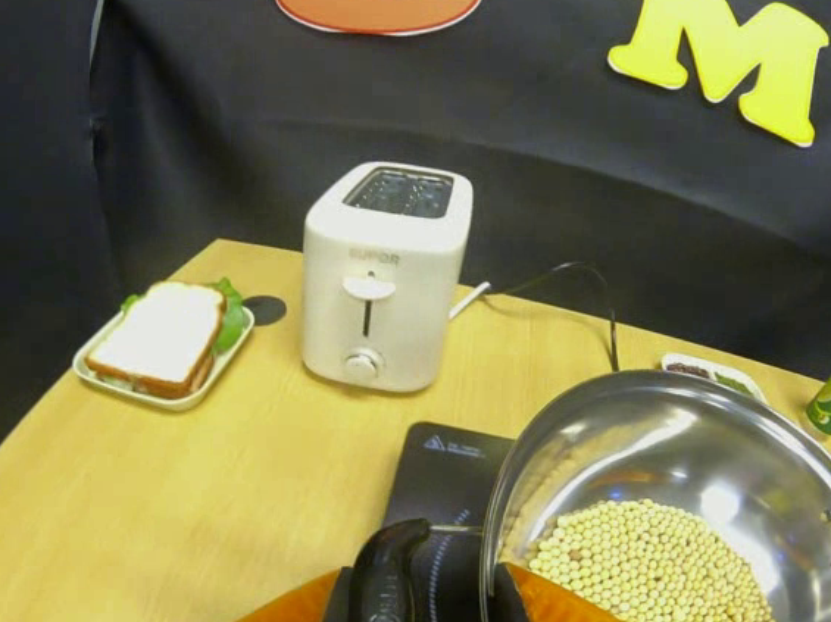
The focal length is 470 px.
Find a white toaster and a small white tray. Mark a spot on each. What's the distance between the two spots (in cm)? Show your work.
White toaster: pixel (387, 224), depth ≈ 30.6 cm
Small white tray: pixel (93, 378), depth ≈ 29.8 cm
Gap across the image ≈ 26.5 cm
Depth gap = 30.6 - 29.8 = 0.8 cm
Distance = sqrt(gap across the image^2 + depth gap^2) = sqrt(26.5^2 + 0.8^2) = 26.5 cm
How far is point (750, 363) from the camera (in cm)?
54.9
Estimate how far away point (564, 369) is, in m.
0.464
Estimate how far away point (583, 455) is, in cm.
23.0
